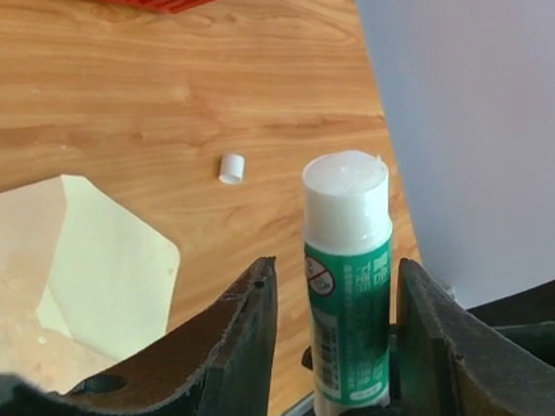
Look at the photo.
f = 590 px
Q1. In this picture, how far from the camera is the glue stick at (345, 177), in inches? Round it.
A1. Seen from the camera, the glue stick at (345, 177) lies at a depth of 5 in.

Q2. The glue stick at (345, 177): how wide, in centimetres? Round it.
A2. The width of the glue stick at (345, 177) is 2 cm.

